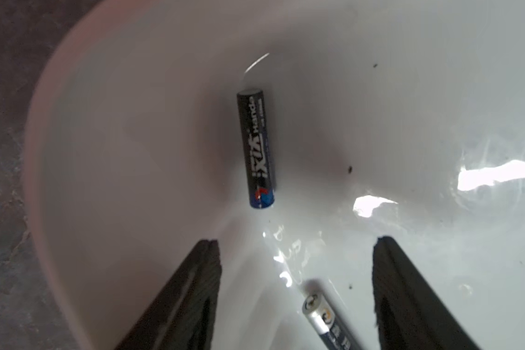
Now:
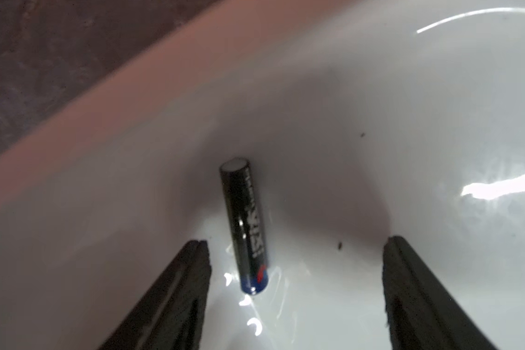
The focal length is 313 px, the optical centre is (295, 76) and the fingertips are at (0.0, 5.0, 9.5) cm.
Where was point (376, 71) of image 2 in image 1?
[389, 4]
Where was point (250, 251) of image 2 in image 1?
[251, 171]
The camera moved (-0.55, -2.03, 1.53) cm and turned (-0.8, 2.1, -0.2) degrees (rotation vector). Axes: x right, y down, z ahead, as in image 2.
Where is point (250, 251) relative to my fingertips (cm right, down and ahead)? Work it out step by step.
Match in image 1: (251, 171)
Lens distortion: small
Corrected for the turn = (251, 171) rotated by (0.8, -2.1, 0.2) degrees = (239, 167)
Parallax in y = 167 - 251 = -84 px
Pixels from centre = 167 - 76 = 91 px
Depth = (focal length · move down - pixels from centre · move ahead) / parallax = (313 · (-2.03) - 91 · 1.53) / (-84) = (-635.39 - 139.23) / (-84) = -774.62 / (-84) = 9.2 cm
Right of the camera ≈ -1.3 cm
Down from the camera ≈ 4.8 cm
From the fingertips = (right, down, depth) - fingertips = (-1.3, 4.8, 9.2) - (0.0, 5.0, 9.5) = (-1.3, -0.2, -0.3) cm
If I closed now, would that point be between the fingertips? yes
